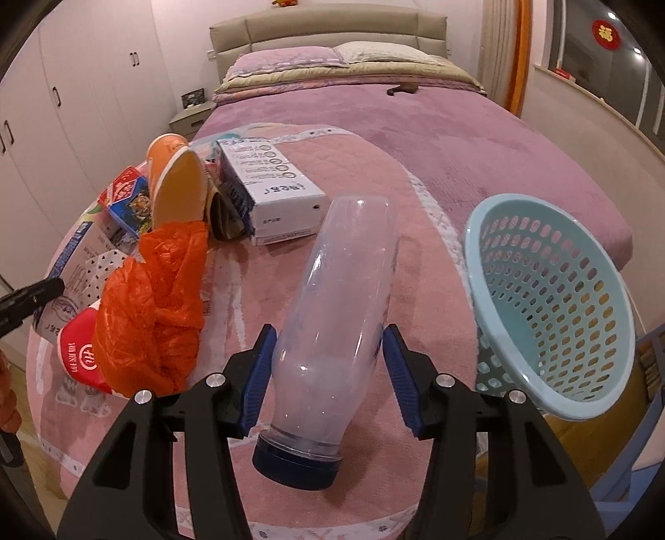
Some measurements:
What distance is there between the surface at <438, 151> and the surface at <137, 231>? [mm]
Around 727 millimetres, point to point.
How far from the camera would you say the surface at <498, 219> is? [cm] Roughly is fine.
Close to 25 centimetres.
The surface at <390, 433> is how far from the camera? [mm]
That's 116 millimetres.
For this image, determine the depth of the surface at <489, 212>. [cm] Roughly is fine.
Maybe 23 centimetres.
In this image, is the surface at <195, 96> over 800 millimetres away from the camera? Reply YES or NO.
YES
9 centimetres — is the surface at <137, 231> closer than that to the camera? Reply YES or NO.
NO
